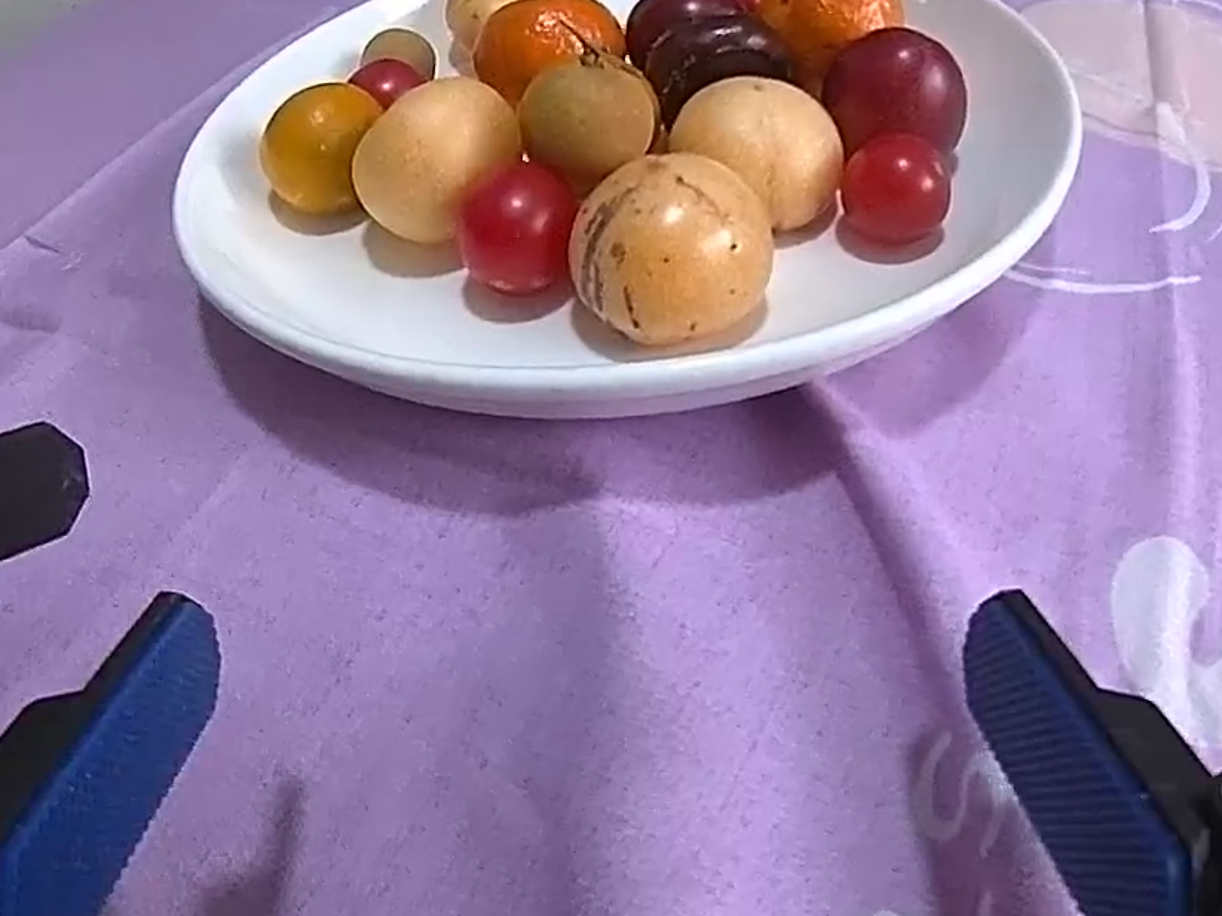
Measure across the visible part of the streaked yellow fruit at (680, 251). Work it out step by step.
Real size ≈ 4.3 cm
Endpoints: (569, 251), (774, 251)
Size in the image = 774 - 569 = 205 px
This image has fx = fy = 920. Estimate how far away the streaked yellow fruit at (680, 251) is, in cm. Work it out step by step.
Distance from the camera = focal length × real size / size in the image = 920 × 4.3 / 205 = 19.3 cm
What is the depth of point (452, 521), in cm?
18.4
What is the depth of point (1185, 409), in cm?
17.7
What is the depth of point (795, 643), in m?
0.152
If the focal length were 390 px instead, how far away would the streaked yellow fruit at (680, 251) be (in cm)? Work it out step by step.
Distance from the camera = focal length × real size / size in the image = 390 × 4.3 / 205 = 8.2 cm
